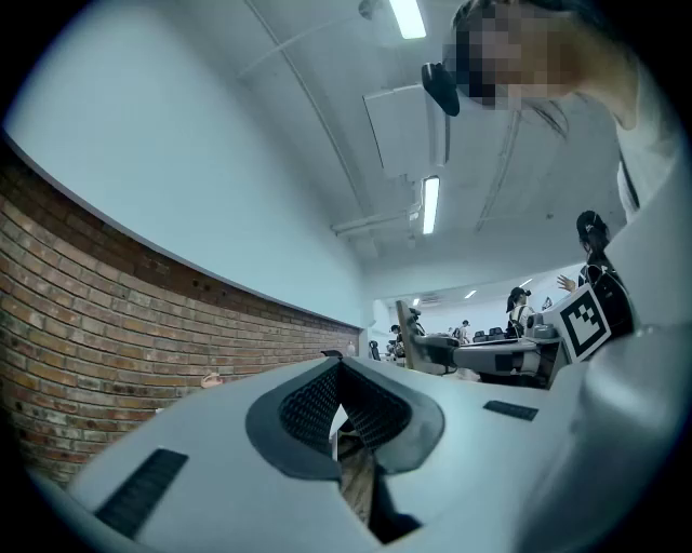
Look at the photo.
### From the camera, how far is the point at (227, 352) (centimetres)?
84.3

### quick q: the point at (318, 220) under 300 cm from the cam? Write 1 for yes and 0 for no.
1

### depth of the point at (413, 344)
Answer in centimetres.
22.3

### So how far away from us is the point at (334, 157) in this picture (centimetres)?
180.2

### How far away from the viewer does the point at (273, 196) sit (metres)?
1.274

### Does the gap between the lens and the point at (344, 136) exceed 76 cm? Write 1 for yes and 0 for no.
1

